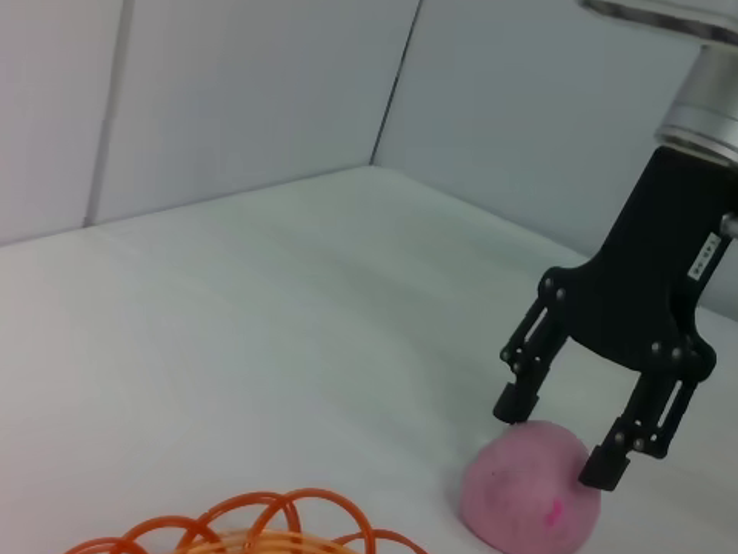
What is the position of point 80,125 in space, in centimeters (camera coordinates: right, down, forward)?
(-17.9, -9.4, 59.2)

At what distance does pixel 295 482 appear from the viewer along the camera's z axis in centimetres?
44.5

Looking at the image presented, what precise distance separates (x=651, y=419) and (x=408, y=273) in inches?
13.66

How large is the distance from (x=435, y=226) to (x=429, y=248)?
6.0cm

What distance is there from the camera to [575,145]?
894mm

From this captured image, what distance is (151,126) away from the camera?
651mm

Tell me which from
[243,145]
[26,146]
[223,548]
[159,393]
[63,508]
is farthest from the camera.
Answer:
[243,145]

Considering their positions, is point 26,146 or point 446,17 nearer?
point 26,146

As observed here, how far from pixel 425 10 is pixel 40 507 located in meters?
0.678

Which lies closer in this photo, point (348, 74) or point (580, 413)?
point (580, 413)

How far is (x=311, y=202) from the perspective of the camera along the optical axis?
32.24 inches

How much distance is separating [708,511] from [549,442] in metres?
0.157

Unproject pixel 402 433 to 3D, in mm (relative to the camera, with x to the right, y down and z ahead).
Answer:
(18, 86, 513)

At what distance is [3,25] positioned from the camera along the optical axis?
1.670ft

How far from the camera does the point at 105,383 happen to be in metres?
0.477

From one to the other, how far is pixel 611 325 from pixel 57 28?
0.351 m

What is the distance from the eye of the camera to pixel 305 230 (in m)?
0.752

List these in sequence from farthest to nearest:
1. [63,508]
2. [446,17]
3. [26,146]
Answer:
[446,17]
[26,146]
[63,508]

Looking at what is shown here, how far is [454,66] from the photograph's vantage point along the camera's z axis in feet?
3.054

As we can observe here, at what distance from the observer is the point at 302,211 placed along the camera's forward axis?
0.788 meters

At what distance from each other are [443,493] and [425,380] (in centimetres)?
11.5

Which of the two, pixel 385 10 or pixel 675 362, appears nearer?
pixel 675 362

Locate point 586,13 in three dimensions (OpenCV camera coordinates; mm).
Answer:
(199, -241, 861)
